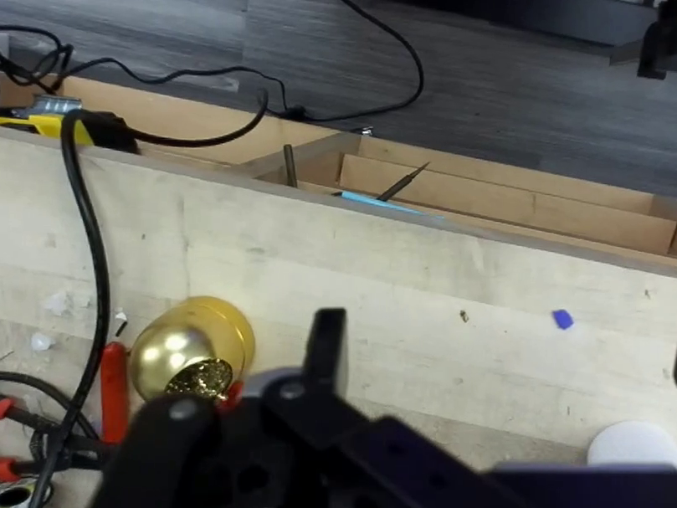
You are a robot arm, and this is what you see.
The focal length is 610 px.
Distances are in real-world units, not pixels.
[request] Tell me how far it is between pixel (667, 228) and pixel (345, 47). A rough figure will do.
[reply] 73 cm.
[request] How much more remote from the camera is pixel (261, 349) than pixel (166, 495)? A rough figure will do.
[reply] 36 cm.
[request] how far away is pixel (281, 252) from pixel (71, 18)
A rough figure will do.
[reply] 123 cm.
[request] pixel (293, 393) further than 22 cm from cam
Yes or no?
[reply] No.
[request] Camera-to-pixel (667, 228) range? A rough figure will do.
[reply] 98 cm.
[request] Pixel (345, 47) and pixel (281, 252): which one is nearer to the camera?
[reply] Pixel (281, 252).
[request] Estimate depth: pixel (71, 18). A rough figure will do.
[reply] 142 cm.
